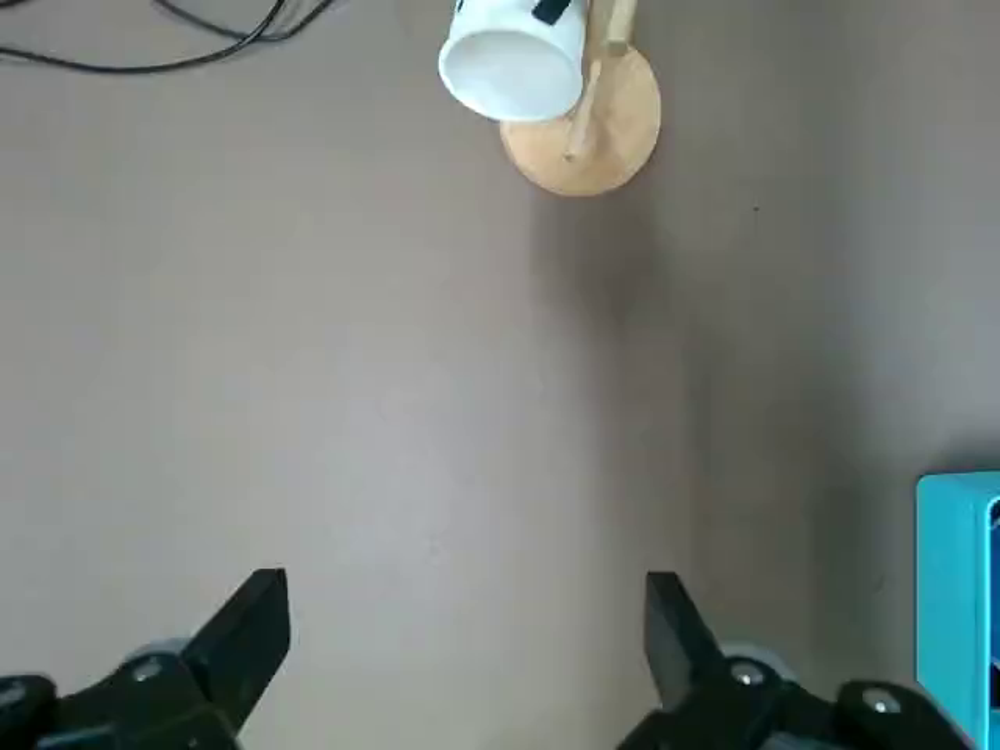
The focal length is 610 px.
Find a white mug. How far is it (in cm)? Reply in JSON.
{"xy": [511, 53], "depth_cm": 37.0}
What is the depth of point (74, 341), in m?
0.595
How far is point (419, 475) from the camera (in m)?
0.605
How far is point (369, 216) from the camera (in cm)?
58.1
